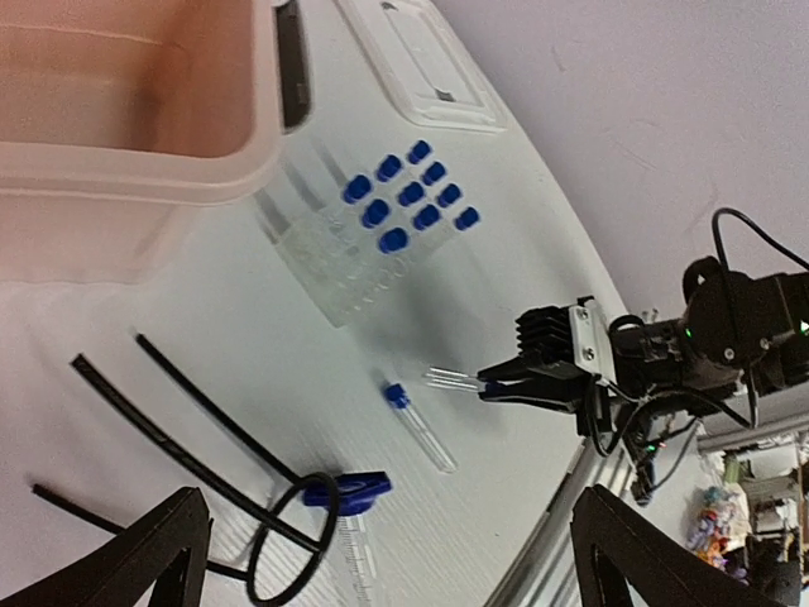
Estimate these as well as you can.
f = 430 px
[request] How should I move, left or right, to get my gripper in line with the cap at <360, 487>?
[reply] left
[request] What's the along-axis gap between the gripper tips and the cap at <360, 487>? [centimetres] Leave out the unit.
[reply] 10.3
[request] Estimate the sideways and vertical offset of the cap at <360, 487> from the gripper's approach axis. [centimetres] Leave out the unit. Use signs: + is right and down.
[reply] [-1.9, 11.4]
